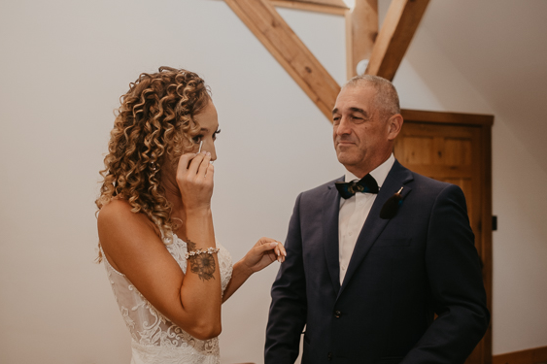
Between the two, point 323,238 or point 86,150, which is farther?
point 86,150

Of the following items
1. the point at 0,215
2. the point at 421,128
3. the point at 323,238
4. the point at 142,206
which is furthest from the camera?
the point at 421,128

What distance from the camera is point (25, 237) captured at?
2.52m

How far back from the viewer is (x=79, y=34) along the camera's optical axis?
2.70 m

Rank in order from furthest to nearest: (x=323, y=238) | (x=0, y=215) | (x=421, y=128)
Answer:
(x=421, y=128), (x=0, y=215), (x=323, y=238)

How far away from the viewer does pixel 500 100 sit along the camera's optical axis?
12.7 ft

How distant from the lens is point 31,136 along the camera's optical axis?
257 centimetres

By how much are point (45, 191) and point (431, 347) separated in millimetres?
2329

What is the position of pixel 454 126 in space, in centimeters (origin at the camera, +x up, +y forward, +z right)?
(48, 384, 158)

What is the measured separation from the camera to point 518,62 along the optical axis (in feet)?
11.4

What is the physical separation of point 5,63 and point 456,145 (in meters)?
3.44

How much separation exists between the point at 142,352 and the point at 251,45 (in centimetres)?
234

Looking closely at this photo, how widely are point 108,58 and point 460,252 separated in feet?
7.85

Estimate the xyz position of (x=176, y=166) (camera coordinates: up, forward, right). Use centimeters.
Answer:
(4, 129, -29)

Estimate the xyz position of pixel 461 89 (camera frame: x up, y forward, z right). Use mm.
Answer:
(801, 3874, 1642)

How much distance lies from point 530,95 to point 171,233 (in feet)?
11.4

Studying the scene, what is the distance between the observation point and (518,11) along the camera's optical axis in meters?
3.12

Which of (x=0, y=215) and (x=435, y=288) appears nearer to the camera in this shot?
(x=435, y=288)

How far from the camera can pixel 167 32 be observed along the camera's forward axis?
114 inches

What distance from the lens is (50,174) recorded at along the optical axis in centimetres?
259

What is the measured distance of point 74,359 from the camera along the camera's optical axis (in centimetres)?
256

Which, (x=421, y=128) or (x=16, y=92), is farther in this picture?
(x=421, y=128)

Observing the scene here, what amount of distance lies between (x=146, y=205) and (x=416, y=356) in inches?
34.1
